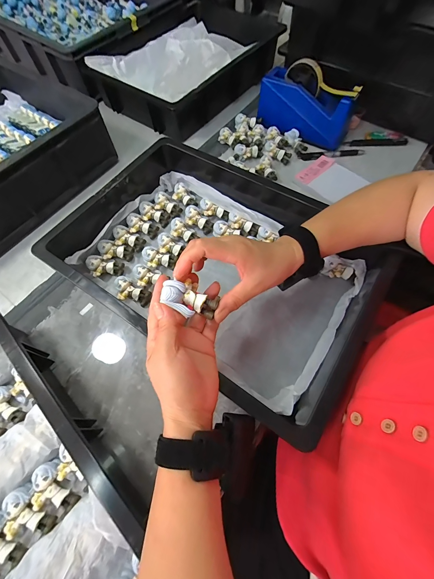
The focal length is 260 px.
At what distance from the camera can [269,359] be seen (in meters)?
0.378

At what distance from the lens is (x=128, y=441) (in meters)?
0.333

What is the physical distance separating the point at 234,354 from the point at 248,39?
0.758m

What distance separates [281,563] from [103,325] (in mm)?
456

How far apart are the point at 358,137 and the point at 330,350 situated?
456 millimetres

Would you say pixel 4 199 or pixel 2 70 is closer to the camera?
pixel 4 199

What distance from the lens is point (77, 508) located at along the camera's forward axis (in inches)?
10.94

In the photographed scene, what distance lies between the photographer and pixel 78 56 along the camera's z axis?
57.8 cm

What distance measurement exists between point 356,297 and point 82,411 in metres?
0.413

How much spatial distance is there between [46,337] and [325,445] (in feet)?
1.389

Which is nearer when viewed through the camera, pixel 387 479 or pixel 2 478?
pixel 387 479

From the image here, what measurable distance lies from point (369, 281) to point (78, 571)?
0.491 m

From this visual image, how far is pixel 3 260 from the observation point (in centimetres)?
46.8

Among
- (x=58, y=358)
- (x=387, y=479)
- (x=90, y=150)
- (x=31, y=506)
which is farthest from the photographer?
(x=90, y=150)

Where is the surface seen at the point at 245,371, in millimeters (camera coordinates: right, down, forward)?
(41, 118, 368)

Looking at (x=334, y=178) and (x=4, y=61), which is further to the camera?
(x=4, y=61)

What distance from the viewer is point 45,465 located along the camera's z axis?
0.297m

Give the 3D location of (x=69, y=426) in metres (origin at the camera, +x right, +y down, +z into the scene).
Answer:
(-0.151, 0.141, 0.263)

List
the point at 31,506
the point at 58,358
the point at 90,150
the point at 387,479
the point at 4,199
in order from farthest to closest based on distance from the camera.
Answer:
the point at 90,150
the point at 4,199
the point at 58,358
the point at 31,506
the point at 387,479

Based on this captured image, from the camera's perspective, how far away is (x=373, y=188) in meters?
0.323

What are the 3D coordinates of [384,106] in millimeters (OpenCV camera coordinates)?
(340, -370, 519)

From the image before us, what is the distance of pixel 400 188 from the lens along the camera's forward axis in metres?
0.306

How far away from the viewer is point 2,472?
0.296m
